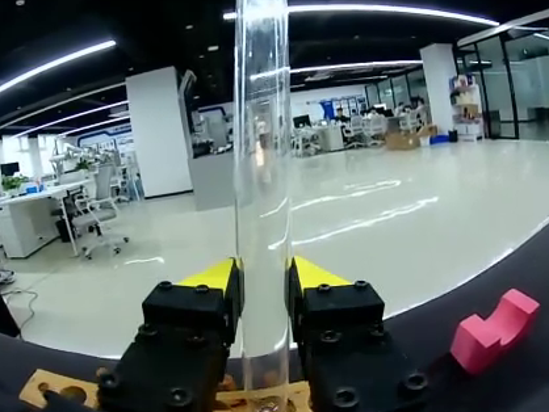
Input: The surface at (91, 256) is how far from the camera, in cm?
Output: 246.7 centimeters
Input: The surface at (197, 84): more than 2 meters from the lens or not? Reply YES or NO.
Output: YES
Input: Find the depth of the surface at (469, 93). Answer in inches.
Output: 168.8 inches
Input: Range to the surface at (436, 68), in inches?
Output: 184.6 inches
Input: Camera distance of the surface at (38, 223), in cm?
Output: 266.1 centimeters
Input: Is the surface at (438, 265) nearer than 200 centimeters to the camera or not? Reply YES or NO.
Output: YES
